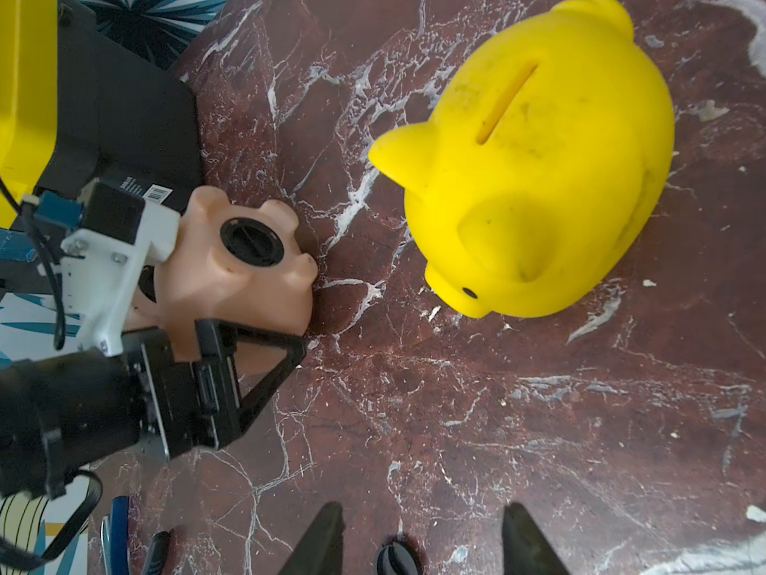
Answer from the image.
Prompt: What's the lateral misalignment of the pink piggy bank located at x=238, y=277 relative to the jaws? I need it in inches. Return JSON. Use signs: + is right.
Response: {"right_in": -4.7}

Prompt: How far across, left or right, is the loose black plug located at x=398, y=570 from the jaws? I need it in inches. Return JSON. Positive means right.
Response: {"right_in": -0.6}

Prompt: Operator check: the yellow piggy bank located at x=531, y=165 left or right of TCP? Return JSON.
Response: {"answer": "right"}

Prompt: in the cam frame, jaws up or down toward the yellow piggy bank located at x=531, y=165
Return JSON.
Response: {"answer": "up"}

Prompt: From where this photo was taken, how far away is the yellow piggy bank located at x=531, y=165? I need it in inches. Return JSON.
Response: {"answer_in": 5.0}

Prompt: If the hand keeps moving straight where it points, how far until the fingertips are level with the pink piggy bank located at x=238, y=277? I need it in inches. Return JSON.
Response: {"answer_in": 6.5}

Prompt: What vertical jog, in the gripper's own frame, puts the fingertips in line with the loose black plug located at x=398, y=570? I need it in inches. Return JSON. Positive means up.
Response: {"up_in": -6.7}

